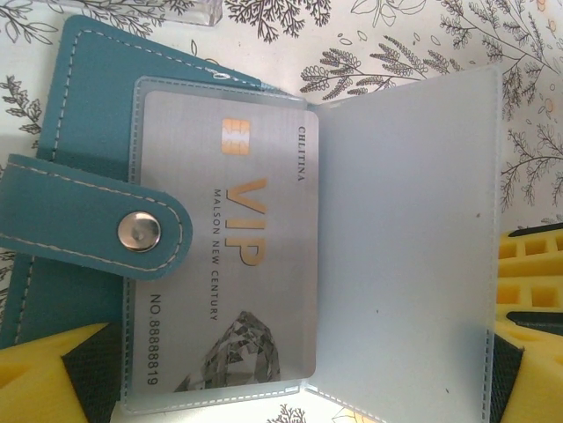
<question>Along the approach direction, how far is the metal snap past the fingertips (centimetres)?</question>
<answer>0.8 cm</answer>
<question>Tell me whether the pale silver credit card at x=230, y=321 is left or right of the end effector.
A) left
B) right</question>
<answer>A</answer>
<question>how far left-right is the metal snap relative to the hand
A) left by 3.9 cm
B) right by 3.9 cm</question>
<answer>A</answer>
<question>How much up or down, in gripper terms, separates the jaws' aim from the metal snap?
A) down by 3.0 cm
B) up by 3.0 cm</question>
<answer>B</answer>
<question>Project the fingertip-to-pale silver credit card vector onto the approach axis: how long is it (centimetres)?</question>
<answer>0.8 cm</answer>
